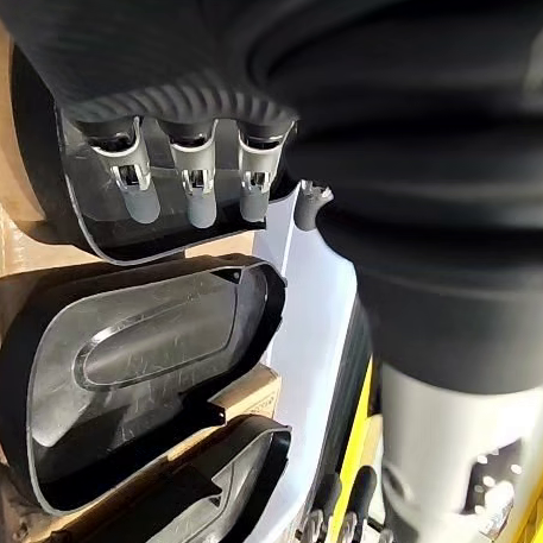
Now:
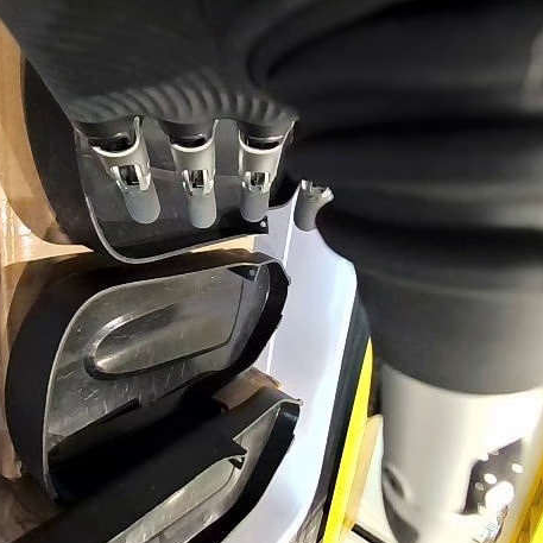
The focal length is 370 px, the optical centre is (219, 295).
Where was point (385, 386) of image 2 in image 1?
on the gripper
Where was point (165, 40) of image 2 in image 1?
on the gripper
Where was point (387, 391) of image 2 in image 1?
on the gripper
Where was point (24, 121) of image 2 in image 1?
[12, 116]
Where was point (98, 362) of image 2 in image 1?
moved
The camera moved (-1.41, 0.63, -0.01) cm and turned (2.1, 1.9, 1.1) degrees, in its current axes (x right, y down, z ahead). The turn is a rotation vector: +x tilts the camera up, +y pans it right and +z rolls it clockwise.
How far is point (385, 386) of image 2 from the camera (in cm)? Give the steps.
Same point in image 1: it moves with the camera, so can't triangulate
Estimated depth ≈ 7.3 cm
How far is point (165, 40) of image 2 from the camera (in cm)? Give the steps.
Same point in image 1: it moves with the camera, so can't triangulate
Estimated depth ≈ 6.6 cm
